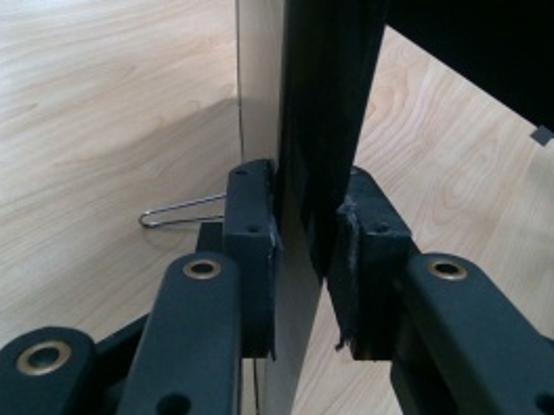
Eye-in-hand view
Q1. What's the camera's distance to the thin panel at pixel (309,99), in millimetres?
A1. 74 mm

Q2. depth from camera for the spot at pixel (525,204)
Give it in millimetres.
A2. 479 mm

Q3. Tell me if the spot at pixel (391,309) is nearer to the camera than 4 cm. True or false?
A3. false

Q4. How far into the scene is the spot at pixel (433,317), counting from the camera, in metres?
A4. 0.067 m

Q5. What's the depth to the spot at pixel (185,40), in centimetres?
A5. 44.7 cm

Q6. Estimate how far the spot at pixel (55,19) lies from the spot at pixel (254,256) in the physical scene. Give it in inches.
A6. 16.2 in

